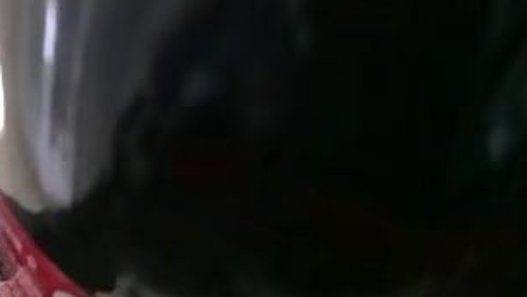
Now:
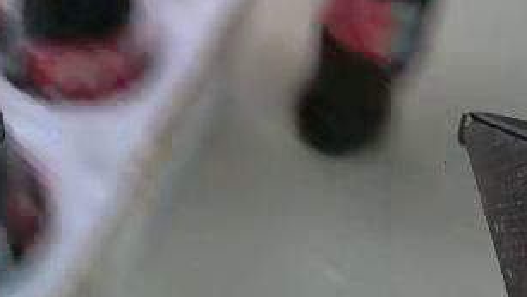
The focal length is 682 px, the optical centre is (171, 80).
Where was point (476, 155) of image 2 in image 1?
on the gripper
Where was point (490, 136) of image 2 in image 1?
on the gripper
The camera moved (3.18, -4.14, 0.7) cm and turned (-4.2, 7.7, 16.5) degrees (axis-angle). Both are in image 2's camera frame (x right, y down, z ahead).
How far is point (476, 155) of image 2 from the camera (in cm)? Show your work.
Same point in image 1: it moves with the camera, so can't triangulate
Depth ≈ 10.0 cm
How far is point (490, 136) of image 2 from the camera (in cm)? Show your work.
Same point in image 1: it moves with the camera, so can't triangulate
Depth ≈ 9.6 cm
